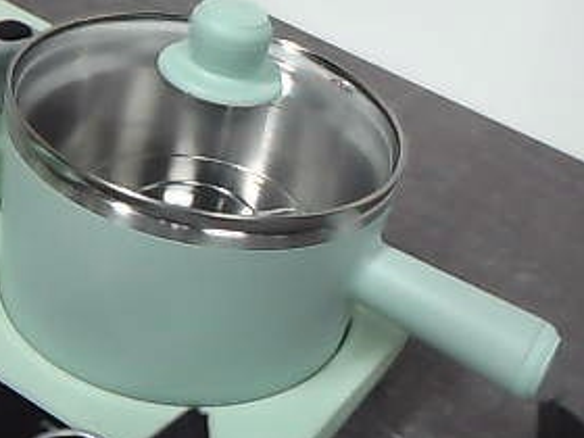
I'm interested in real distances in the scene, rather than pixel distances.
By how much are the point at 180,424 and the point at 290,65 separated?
1.043 feet

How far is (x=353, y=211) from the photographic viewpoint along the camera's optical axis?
1.121ft

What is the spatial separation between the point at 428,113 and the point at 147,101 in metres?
0.37

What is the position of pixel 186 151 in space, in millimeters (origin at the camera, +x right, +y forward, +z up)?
(-46, 415, 30)

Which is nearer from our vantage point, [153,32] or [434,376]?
[153,32]

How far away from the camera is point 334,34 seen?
2.687ft

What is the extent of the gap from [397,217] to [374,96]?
0.21m

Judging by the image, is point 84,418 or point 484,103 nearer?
point 84,418

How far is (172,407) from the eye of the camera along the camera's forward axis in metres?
0.37

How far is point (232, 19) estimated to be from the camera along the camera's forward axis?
1.155 ft

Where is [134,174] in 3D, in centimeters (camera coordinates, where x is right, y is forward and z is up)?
(-6.8, 41.6, 2.0)

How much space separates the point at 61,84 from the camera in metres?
0.39

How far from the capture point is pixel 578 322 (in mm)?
559

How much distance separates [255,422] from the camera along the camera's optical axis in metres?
0.37

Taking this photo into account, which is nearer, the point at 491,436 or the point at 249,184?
the point at 249,184

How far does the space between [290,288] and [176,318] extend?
0.138 feet

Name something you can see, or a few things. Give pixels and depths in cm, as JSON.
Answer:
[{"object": "small mint-green steamer", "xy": [178, 280], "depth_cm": 33.2}]

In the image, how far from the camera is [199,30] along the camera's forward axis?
353 mm
